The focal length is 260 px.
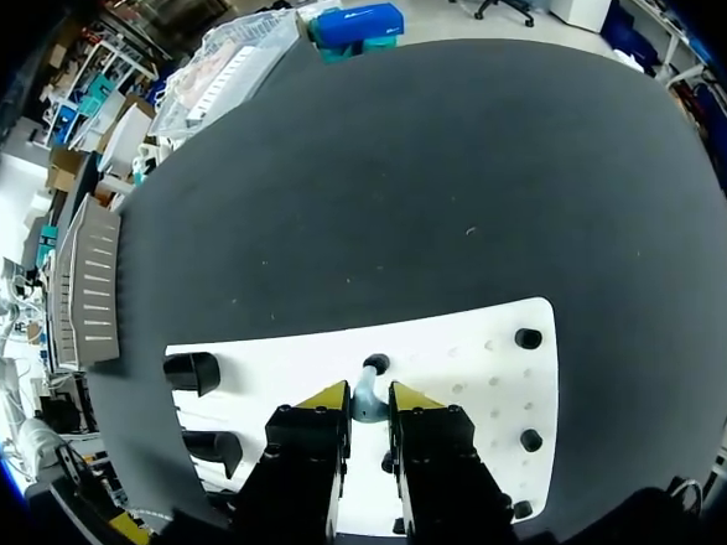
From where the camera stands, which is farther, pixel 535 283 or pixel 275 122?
pixel 275 122

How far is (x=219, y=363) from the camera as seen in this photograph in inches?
6.41

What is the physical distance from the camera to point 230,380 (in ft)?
0.520

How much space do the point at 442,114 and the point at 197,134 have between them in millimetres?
269

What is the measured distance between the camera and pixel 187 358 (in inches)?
5.60

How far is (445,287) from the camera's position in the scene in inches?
5.49

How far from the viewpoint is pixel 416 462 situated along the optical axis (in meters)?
0.060

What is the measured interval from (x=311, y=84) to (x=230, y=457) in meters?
0.307

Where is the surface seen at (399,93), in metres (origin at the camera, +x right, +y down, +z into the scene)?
(0.026, -0.139, 0.166)

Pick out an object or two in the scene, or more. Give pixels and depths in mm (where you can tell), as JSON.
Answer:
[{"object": "board", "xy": [463, 347], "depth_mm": 124}, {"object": "small pale blue earbud", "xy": [365, 398]}]

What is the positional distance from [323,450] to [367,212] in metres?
0.131

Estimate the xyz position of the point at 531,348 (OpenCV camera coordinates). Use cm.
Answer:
(8.4, 3.7, 10.6)

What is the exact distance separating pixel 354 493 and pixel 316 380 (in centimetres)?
8.4

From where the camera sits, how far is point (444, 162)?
150 mm

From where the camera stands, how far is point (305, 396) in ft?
0.467

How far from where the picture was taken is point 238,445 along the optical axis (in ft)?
0.476

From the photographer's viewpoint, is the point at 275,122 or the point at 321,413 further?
the point at 275,122

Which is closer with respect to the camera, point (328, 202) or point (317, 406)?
point (317, 406)
